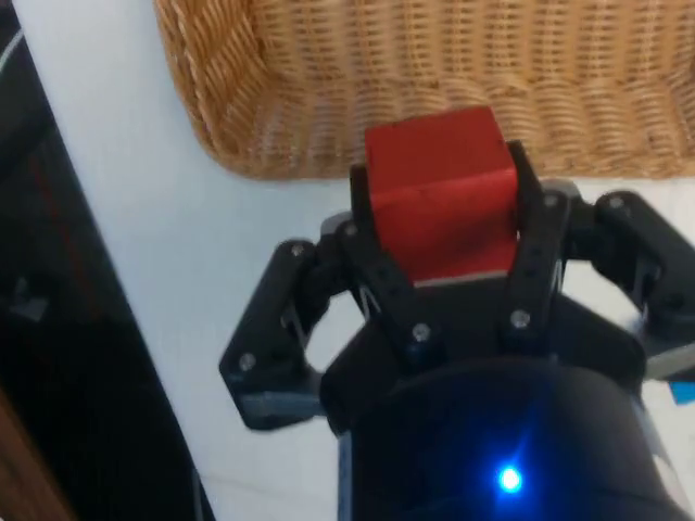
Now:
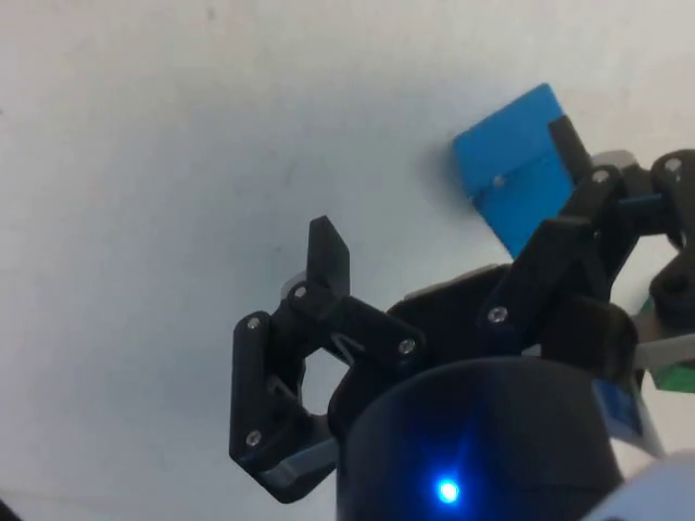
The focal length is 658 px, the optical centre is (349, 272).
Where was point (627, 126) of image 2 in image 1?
out of view
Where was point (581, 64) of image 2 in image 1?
out of view
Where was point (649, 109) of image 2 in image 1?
out of view
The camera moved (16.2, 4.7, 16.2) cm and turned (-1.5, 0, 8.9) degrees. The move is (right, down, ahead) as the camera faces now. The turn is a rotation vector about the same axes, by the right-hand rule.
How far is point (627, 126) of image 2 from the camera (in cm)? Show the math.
In image 1: out of view, so can't triangulate
Estimated depth ≈ 32.0 cm
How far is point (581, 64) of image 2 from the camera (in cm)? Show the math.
In image 1: out of view, so can't triangulate
Estimated depth ≈ 29.9 cm
